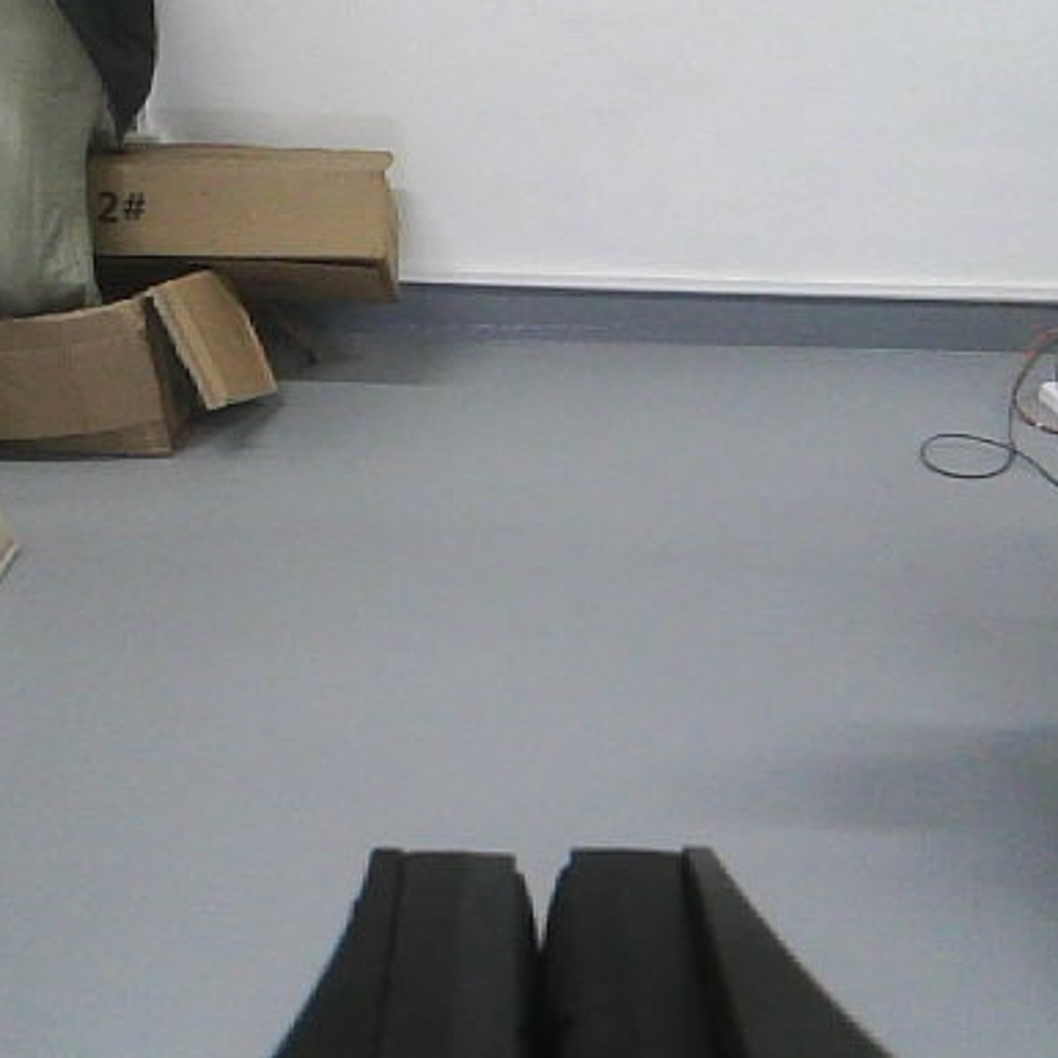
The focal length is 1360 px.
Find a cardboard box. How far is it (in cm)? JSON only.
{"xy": [295, 226], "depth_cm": 229.8}
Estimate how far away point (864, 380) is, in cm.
255.6
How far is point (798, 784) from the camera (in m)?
1.56
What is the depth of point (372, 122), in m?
2.49
